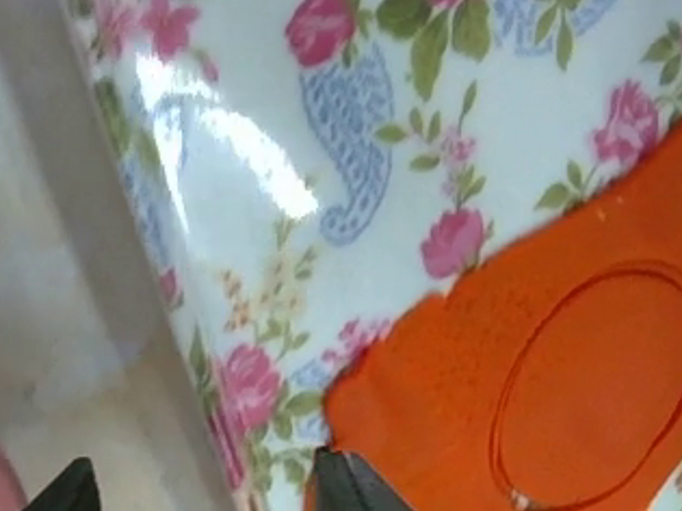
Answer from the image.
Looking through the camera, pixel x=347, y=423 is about 19.2 centimetres away.
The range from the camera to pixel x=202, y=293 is 16.5 centimetres.
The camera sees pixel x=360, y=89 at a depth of 17.2 centimetres.
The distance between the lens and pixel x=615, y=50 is 20.7 centimetres.
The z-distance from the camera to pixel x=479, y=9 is 18.3 centimetres.
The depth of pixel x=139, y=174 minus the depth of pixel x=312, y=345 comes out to -3.3 centimetres.
